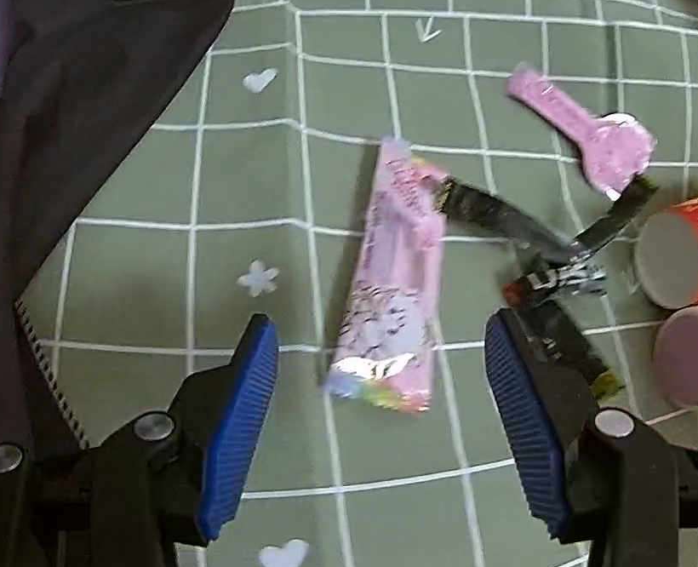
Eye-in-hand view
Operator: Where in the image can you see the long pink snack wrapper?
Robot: (392, 284)
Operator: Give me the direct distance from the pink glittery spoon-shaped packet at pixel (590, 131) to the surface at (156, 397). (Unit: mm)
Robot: ~256 mm
